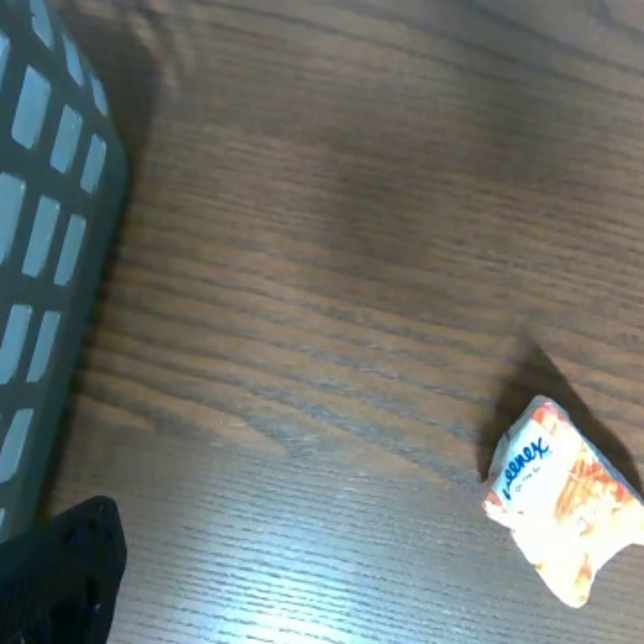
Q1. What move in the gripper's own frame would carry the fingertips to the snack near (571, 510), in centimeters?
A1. Move 6.4 cm right, 8.5 cm down and 9.2 cm forward.

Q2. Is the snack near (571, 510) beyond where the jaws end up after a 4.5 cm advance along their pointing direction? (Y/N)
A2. Y.

